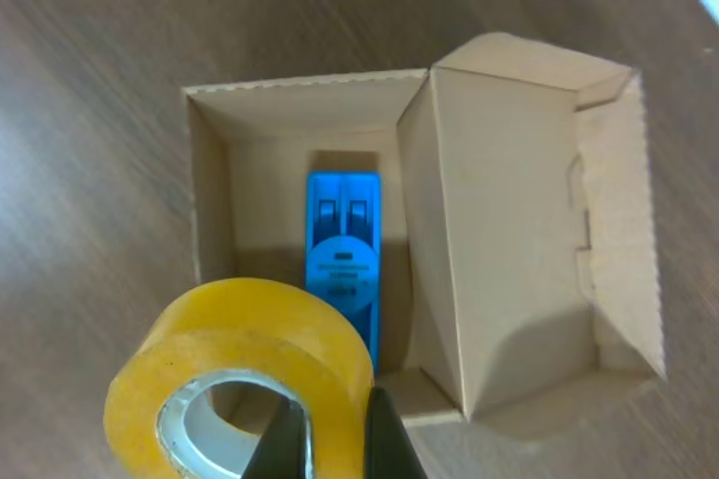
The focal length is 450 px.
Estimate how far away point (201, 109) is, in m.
0.263
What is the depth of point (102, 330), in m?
0.337
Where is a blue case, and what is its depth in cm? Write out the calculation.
Pixel: (343, 248)
Endpoints: (306, 269), (377, 271)
Size in pixels = √((377 - 306)² + (271 - 269)²) = 71 px
Physical size ≈ 4.9 cm
Depth = focal length · physical size / size in pixels = 450 · 4.9 / 71 = 31.1 cm
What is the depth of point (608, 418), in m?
0.343
